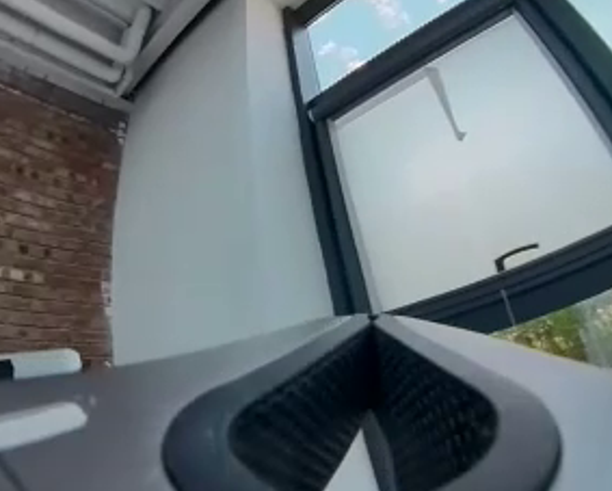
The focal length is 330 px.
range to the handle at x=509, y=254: 0.73 m
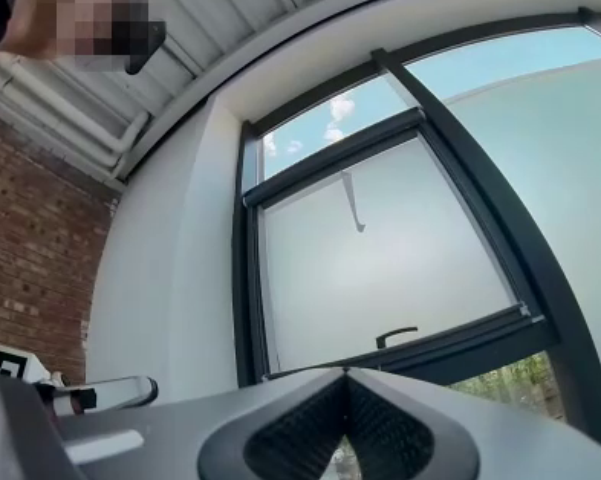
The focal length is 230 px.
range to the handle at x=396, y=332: 0.57 m
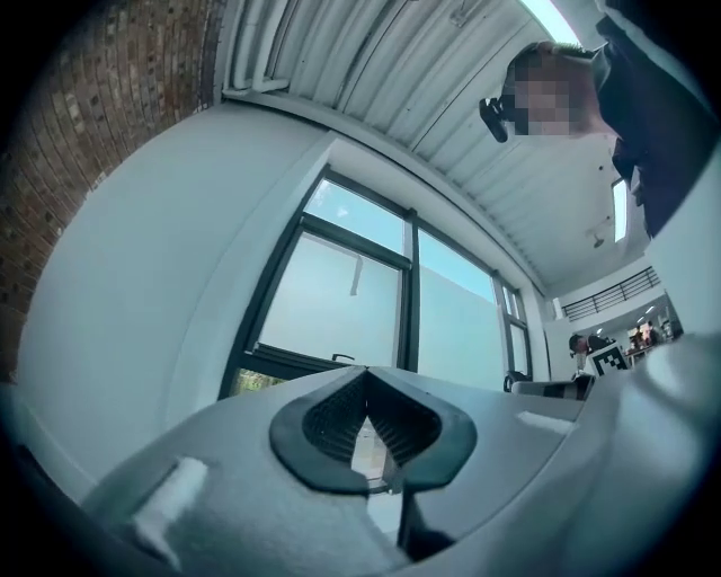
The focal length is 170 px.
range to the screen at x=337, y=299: 0.97 m
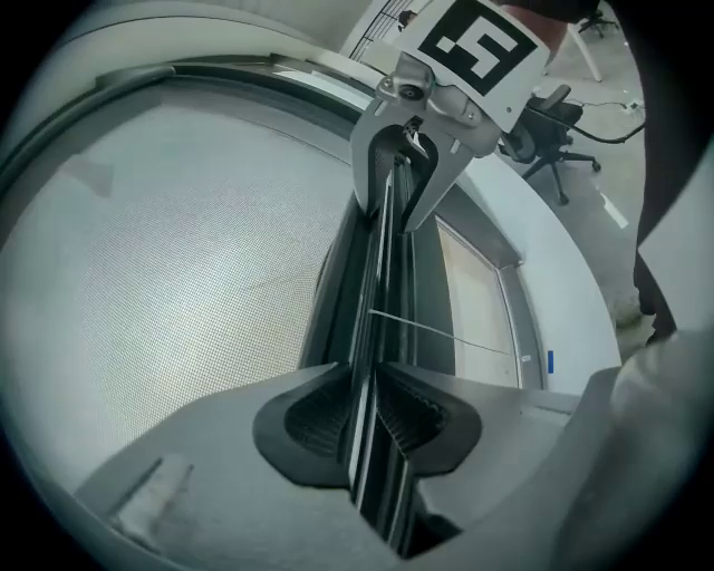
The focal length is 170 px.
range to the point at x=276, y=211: 0.21 m
